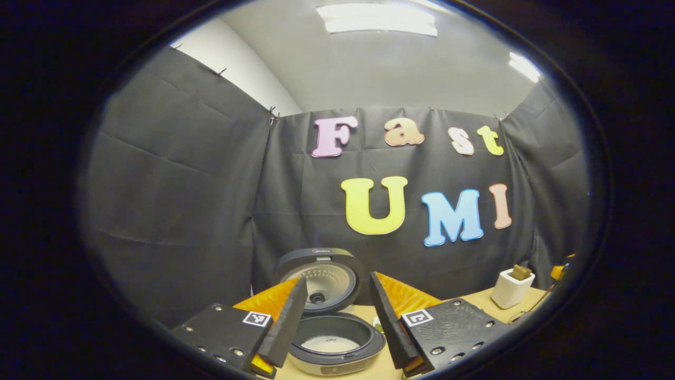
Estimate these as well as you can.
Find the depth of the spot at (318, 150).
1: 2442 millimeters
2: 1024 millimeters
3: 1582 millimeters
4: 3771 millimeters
2
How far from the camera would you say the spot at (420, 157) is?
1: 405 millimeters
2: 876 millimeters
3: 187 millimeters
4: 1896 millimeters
2
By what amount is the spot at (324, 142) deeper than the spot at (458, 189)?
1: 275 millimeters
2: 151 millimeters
1
